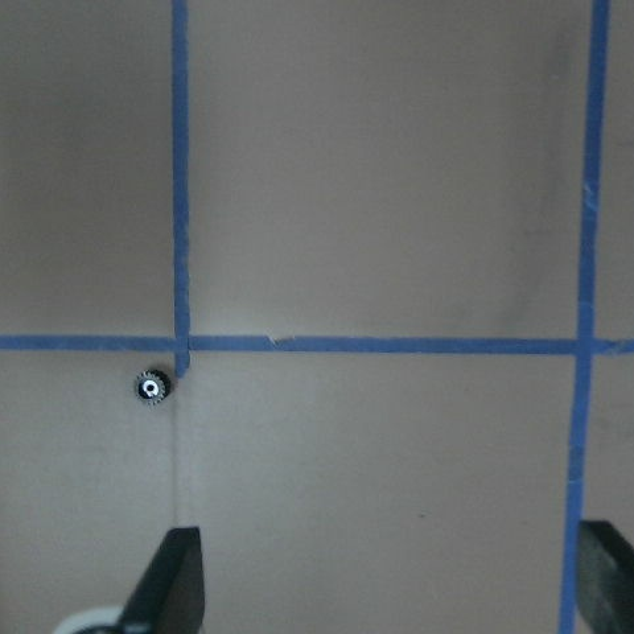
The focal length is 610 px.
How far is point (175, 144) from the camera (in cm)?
36.8
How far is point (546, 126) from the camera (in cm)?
35.5
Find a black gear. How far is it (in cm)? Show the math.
Pixel: (153, 386)
Endpoints: (139, 398), (164, 373)
Span in pixels = √((164 − 139)² + (398 − 373)²) = 35 px
True span ≈ 2.3 cm
Depth = focal length × true span / span in pixels = 610 × 2.3 / 35 = 40.1 cm
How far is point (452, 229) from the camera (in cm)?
36.4
